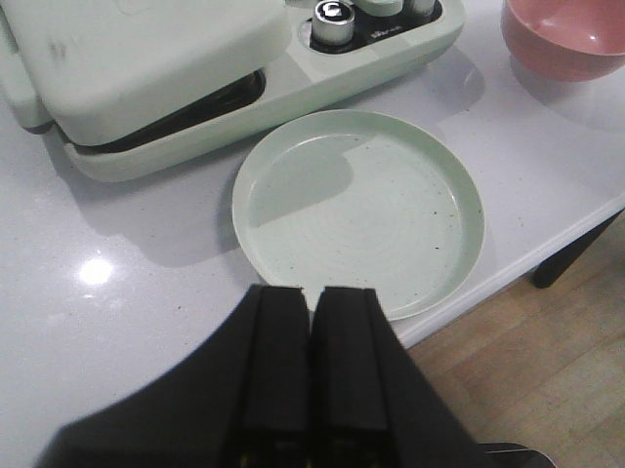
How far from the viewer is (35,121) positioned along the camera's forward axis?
0.30 m

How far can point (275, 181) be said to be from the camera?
14.70 inches

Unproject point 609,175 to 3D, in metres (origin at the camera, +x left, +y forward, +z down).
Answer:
(-0.250, 0.407, -0.031)

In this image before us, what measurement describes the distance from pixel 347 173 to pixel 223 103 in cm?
11.1

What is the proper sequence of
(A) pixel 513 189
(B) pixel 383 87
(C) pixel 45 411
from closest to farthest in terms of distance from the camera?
(C) pixel 45 411
(A) pixel 513 189
(B) pixel 383 87

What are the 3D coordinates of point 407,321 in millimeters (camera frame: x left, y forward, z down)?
(-63, 321, 73)

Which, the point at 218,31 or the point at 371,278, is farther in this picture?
the point at 371,278

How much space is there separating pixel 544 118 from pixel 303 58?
23.0 centimetres

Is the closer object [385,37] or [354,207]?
[354,207]

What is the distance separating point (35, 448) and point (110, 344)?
66mm

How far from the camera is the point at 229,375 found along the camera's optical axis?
78 millimetres

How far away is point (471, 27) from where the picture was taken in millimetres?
506

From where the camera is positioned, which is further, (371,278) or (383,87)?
(383,87)

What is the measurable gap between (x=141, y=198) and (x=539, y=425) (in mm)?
1017

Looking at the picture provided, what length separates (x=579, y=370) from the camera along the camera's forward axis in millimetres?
1101

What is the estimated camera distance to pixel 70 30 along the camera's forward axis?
0.999 ft

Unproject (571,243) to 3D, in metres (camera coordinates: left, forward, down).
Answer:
(-0.204, 0.382, 0.025)

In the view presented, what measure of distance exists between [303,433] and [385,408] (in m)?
0.01

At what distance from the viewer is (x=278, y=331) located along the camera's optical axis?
0.10m

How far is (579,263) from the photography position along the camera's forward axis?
1.25 metres

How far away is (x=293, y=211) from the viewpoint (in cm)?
36.1

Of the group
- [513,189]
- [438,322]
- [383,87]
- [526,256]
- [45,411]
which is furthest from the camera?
[383,87]

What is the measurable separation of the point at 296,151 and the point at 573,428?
1.00 meters
